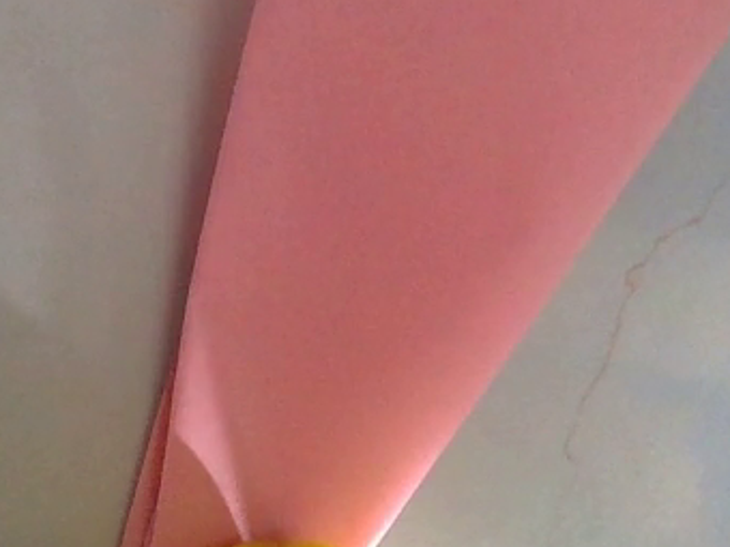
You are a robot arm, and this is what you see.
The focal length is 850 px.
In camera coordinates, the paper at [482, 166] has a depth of 10 cm.
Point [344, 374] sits 9 cm from the camera.
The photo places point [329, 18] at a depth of 9 cm.
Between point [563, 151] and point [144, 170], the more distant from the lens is point [563, 151].
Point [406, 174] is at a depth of 10 cm.
